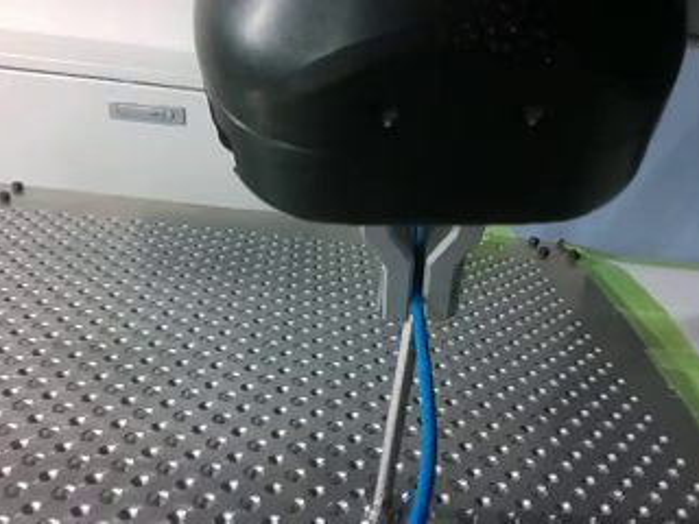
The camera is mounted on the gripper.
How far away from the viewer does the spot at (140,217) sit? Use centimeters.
60.1 centimeters
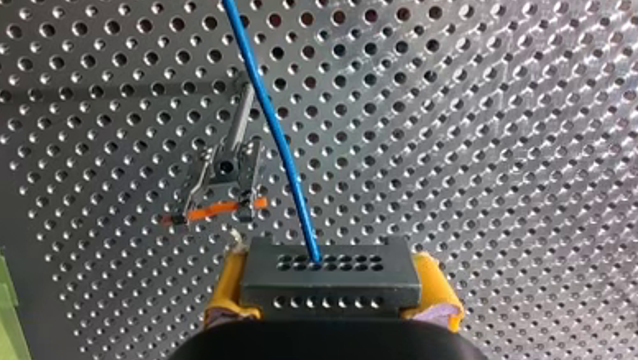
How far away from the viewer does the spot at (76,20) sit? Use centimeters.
30.9 centimeters
